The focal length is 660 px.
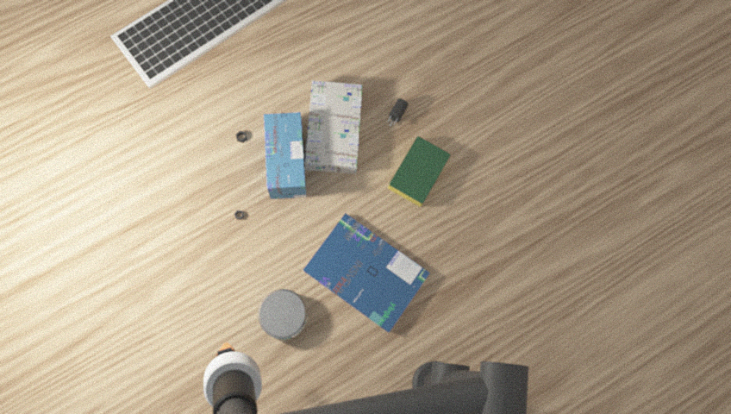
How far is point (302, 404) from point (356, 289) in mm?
217

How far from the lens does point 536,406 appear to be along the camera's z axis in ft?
3.783

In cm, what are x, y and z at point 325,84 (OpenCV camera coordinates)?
(-7.5, -22.9, 123.2)

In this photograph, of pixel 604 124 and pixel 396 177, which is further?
pixel 604 124

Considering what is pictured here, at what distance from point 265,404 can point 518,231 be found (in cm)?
55.0

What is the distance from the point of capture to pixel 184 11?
1280 millimetres

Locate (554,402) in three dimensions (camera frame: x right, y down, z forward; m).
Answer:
(0.331, 0.342, 1.157)

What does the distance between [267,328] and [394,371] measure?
0.765 feet

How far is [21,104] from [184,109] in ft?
0.986

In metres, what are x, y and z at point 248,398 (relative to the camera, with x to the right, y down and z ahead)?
(-0.157, 0.256, 0.886)

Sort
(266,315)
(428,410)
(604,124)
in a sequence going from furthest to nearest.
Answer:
1. (604,124)
2. (266,315)
3. (428,410)

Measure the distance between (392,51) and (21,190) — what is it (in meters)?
0.736

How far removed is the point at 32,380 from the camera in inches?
43.79

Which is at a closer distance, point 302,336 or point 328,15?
point 302,336

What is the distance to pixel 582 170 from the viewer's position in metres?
1.266

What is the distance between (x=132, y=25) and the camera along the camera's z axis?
1.266 m

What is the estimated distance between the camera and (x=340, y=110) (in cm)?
122.1

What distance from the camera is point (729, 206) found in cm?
126.6

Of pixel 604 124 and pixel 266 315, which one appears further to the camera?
pixel 604 124

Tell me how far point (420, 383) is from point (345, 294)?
198 millimetres

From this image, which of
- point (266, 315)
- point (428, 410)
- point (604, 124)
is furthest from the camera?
point (604, 124)

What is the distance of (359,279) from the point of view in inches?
46.09

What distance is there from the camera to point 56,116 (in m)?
1.228
